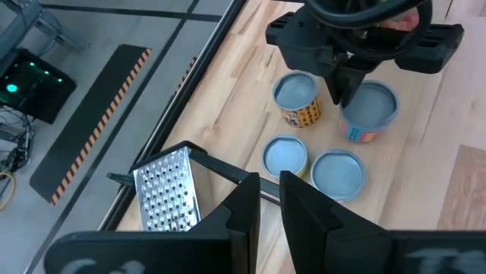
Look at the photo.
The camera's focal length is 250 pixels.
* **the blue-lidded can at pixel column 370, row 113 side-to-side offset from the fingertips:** right 143 mm
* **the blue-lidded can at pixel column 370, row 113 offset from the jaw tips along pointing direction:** 199 mm
